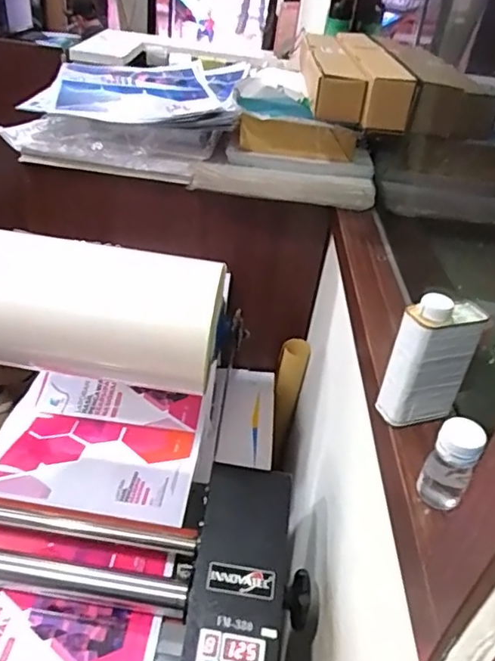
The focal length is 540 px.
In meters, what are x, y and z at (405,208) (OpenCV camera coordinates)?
(0.278, -0.215, 0.949)

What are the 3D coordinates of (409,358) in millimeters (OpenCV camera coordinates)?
(143, 24, 477)

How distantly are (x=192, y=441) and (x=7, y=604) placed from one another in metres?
0.390

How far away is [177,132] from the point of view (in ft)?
3.114

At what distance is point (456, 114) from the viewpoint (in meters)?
0.840

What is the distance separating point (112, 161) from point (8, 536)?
63.8cm

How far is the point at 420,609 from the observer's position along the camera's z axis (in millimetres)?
398

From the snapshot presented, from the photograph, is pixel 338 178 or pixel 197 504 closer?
pixel 197 504

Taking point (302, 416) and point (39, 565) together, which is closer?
point (39, 565)

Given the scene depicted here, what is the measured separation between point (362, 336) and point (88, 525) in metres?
0.470

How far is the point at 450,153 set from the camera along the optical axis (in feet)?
3.218

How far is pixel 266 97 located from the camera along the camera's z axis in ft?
3.006

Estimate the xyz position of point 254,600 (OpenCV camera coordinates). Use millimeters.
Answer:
(8, 325, 652)

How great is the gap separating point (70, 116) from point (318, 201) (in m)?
0.466

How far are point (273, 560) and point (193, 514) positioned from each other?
189mm

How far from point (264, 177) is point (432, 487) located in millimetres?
681

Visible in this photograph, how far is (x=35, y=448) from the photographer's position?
907mm

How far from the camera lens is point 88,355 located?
2.386 feet

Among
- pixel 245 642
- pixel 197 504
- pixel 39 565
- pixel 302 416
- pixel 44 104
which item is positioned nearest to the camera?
pixel 245 642

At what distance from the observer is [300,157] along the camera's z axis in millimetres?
981

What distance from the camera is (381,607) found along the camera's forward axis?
57.1cm

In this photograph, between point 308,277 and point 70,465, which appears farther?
point 308,277

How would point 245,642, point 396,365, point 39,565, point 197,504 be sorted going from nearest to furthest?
point 396,365 < point 245,642 < point 39,565 < point 197,504
